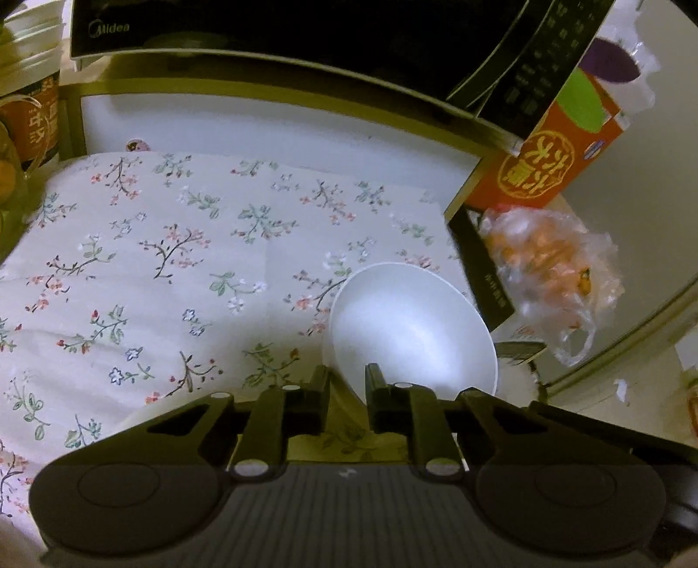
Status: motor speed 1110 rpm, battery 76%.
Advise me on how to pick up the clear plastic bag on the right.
Pinch the gathered plastic gently and lift slowly.
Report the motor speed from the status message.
The motor speed is 1110 rpm.
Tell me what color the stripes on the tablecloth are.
The tablecloth isn't striped; it has a pattern of small flowers and leafy sprigs.
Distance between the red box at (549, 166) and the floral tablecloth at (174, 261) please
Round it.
62 cm
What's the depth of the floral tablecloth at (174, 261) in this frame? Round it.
21 cm
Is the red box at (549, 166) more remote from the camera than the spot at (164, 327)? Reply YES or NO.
YES
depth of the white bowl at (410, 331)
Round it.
21 cm
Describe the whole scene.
A black gripper reaches toward a white, round-rimmed container on a table covered with a light patterned cloth. A black microwave sits on a raised shelf at the back. To the right are a red box with yellow lettering and a clear plastic bag with orange contents.
